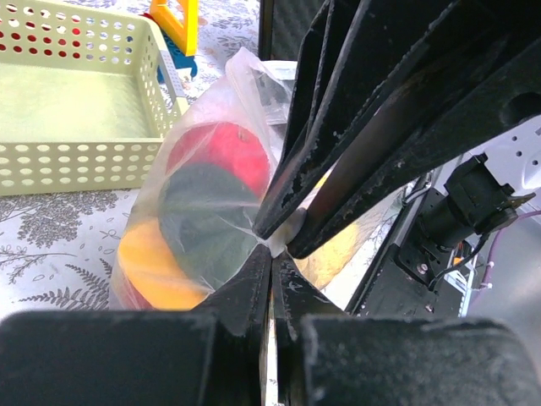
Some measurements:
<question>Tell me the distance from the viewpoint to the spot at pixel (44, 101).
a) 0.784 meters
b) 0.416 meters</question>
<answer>b)</answer>
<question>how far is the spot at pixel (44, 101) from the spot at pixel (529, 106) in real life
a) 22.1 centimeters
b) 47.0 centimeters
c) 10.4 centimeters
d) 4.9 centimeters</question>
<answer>b)</answer>
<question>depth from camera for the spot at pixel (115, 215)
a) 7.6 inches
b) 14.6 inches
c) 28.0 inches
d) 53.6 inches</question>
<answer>b)</answer>
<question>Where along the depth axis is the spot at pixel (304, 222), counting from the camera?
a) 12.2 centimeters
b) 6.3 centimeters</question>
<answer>a)</answer>
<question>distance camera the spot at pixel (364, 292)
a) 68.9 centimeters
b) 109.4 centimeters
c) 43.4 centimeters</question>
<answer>c)</answer>
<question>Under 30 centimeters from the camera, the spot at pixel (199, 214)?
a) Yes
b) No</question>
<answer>a)</answer>
